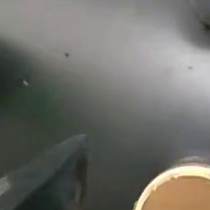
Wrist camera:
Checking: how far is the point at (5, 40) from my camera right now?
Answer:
32.5cm
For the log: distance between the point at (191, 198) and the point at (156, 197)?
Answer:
1.6cm
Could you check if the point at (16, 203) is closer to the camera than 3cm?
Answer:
No
